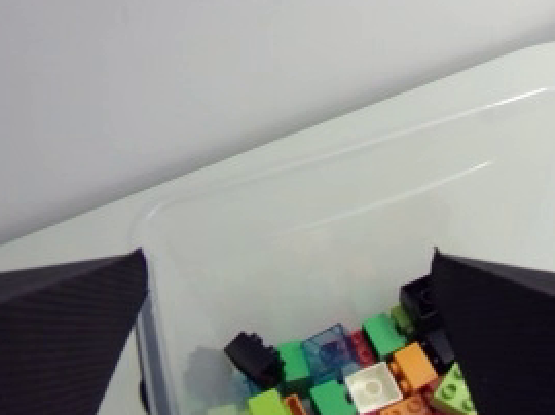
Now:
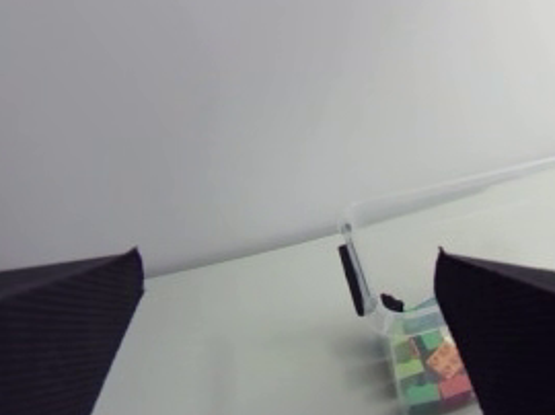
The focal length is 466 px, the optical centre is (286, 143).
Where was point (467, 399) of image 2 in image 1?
out of view
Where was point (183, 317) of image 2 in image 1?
out of view
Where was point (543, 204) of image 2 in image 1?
[518, 164]
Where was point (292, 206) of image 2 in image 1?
[109, 145]
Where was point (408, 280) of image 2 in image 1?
[283, 307]
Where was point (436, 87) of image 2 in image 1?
out of view
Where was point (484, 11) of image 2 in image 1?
out of view
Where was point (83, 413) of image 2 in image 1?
on the gripper
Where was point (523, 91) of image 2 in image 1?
out of view
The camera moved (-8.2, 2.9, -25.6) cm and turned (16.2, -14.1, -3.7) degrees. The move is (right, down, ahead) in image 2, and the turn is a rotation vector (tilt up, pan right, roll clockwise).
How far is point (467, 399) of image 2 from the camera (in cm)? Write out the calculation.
Same point in image 1: out of view, so can't triangulate
Estimated depth ≈ 38.5 cm
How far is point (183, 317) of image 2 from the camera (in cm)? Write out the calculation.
Same point in image 1: out of view, so can't triangulate
Estimated depth ≈ 60.9 cm
